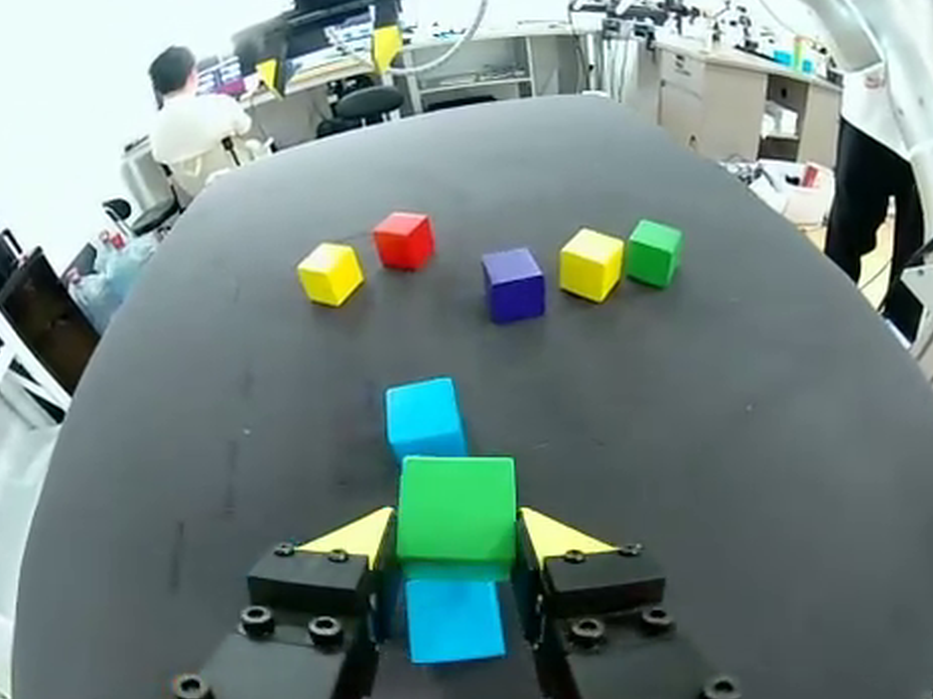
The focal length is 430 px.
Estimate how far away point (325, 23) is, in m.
0.289
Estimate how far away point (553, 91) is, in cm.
238.4
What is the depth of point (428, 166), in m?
0.440
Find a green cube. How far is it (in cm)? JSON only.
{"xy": [458, 506], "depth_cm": 10.6}
